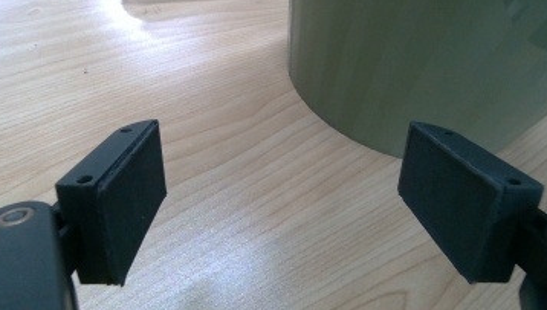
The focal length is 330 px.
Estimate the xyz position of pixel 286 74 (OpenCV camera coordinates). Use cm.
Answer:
(0.9, -5.5, 22.7)

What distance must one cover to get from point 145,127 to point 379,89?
0.111 m

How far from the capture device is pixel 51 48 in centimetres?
22.3

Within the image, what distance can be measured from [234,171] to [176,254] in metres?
0.051

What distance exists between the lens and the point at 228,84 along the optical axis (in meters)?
0.216

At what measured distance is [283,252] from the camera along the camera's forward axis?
152 millimetres

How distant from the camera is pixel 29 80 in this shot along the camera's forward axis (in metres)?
0.203

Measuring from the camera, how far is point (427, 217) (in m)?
0.098

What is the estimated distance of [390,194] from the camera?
176mm

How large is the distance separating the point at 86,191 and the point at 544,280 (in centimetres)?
9.4

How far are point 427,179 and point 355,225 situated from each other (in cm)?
7.2

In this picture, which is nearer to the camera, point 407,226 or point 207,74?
point 407,226

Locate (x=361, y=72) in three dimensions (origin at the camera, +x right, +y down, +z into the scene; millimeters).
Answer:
(42, -40, 160)

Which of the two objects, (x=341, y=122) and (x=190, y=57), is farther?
(x=190, y=57)

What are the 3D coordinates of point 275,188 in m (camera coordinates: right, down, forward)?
(0.001, 0.017, 0.172)

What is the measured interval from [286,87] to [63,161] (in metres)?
0.137

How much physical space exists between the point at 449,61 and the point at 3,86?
0.246 metres

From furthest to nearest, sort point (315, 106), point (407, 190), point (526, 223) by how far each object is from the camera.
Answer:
point (315, 106), point (407, 190), point (526, 223)

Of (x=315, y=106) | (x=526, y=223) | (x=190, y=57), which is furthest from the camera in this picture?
(x=190, y=57)

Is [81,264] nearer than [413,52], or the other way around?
[81,264]

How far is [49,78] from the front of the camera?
0.205 metres

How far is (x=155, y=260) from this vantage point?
144mm

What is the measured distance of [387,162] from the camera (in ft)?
0.618
